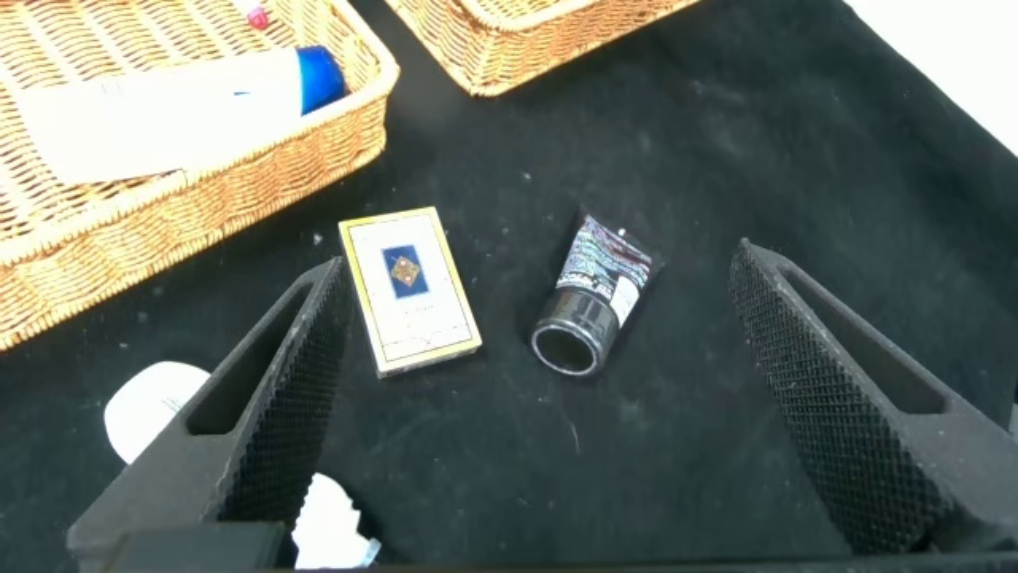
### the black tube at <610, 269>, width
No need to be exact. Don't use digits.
Five centimetres.

